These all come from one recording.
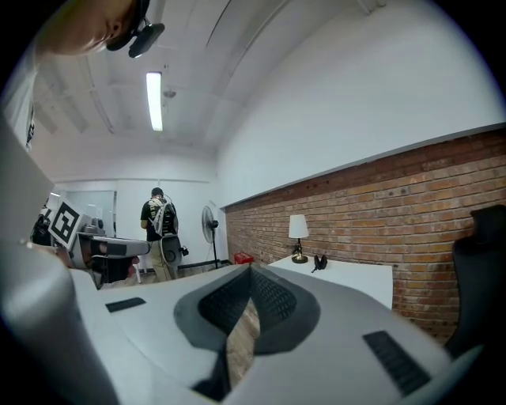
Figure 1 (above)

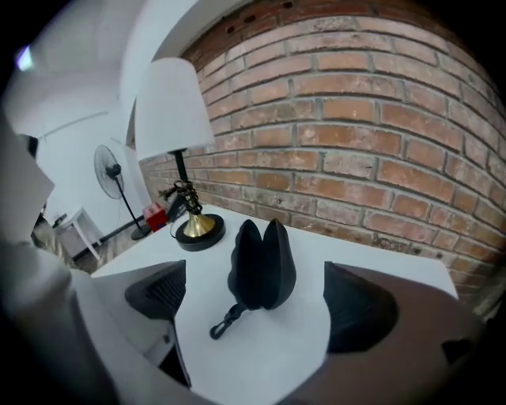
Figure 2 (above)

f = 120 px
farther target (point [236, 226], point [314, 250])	point [236, 226]
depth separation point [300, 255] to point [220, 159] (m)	0.20
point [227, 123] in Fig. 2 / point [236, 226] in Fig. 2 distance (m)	0.31
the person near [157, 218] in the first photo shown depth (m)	1.36
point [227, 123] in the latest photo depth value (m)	0.33
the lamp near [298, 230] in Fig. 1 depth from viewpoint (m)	0.84
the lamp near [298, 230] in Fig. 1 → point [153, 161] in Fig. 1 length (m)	3.17
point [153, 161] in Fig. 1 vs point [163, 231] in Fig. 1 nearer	point [163, 231] in Fig. 1
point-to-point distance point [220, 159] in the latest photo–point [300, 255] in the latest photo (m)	0.39
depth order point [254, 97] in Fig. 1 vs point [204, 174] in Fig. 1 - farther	point [204, 174] in Fig. 1
